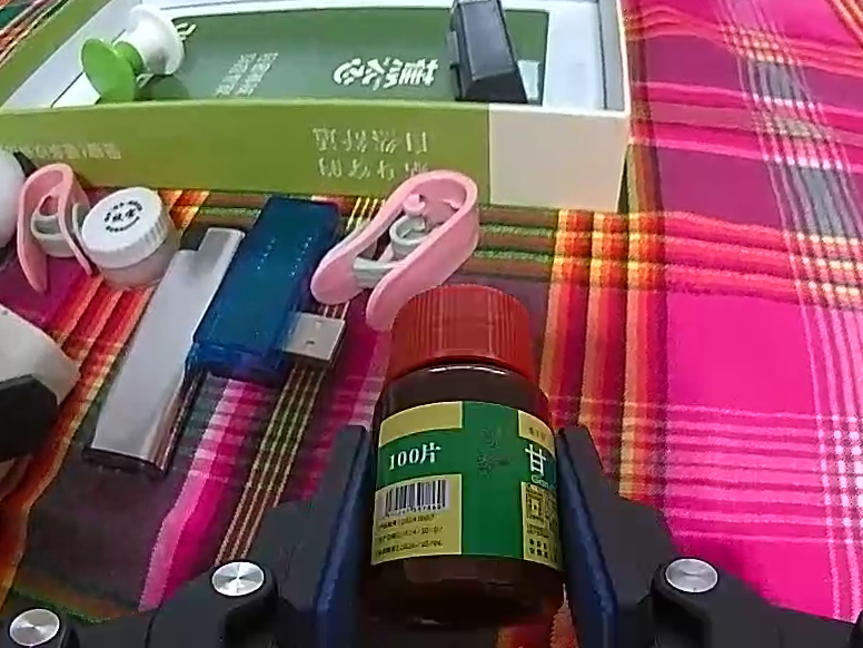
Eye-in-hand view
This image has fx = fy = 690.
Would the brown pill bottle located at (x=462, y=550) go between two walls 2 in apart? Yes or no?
Yes
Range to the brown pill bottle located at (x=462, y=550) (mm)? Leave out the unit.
90
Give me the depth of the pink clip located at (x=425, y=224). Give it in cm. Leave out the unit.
17.8
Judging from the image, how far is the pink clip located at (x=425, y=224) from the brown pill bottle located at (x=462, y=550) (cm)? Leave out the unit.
10.2
